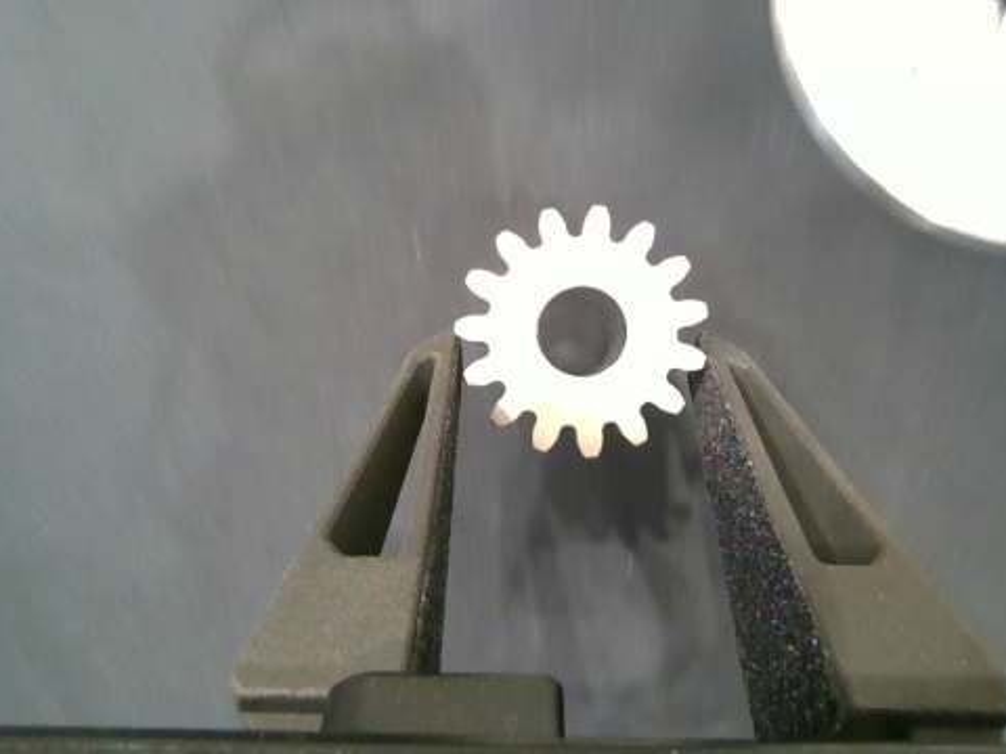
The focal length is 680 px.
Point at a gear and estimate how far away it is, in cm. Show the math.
Position in the image: (585, 401)
Edges: (496, 247), (652, 402)
Size in the image = √((652 − 496)² + (402 − 247)²) = 220 px
Actual size ≈ 3.5 cm
Distance = focal length × actual size ÷ size in the image = 680 × 3.5 ÷ 220 = 10.8 cm
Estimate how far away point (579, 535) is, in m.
0.173
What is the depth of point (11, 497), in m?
0.171
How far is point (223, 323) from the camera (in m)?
0.171
